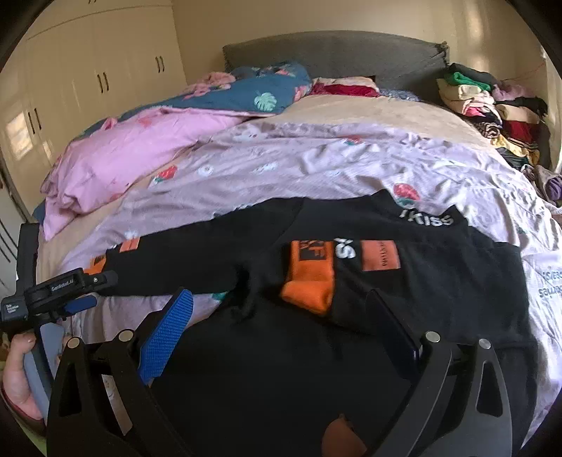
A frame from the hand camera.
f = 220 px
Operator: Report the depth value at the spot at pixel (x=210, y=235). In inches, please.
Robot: Somewhere near 11.7in.
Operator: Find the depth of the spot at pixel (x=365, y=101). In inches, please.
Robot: Around 41.7in.
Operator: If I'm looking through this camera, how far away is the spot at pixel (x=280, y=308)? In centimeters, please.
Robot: Approximately 20.5cm.
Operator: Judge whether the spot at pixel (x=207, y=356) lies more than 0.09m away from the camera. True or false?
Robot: true
